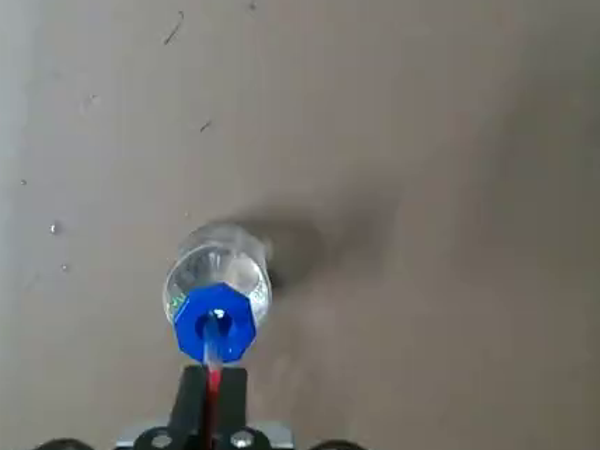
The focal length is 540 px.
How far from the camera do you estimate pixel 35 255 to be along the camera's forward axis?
32.2cm

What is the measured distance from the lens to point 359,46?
0.323m

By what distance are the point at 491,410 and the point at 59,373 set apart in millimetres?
288

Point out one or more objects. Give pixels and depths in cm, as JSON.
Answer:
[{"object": "blue collar", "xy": [215, 323], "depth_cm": 23.8}]

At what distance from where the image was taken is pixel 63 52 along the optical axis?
11.84 inches

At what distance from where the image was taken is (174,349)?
346 millimetres

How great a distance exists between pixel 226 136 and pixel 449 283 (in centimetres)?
17.1

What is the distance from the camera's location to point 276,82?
321 mm

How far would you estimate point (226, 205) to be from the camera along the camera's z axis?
0.332m

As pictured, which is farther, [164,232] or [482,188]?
[482,188]

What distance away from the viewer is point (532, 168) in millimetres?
353

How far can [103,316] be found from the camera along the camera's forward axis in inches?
13.21

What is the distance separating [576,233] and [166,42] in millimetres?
284

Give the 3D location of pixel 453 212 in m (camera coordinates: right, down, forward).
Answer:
(0.095, -0.008, 0.352)

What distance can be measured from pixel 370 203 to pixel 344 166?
29mm

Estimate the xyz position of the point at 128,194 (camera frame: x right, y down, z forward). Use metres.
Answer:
(-0.105, -0.019, 0.322)

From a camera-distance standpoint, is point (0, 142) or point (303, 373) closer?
point (0, 142)
